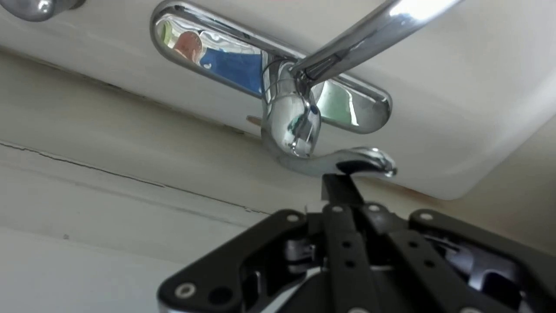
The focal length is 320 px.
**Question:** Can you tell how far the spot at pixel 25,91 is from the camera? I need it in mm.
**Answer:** Approx. 298 millimetres

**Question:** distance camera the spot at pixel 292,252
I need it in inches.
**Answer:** Approx. 4.7 inches

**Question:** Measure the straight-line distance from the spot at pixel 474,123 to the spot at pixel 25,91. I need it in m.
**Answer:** Approx. 0.471 metres

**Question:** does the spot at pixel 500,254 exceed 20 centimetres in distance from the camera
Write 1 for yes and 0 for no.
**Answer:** 0

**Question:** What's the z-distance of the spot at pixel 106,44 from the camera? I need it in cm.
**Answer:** Approx. 29.9 centimetres

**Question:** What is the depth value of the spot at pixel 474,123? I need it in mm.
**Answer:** Approx. 373 millimetres

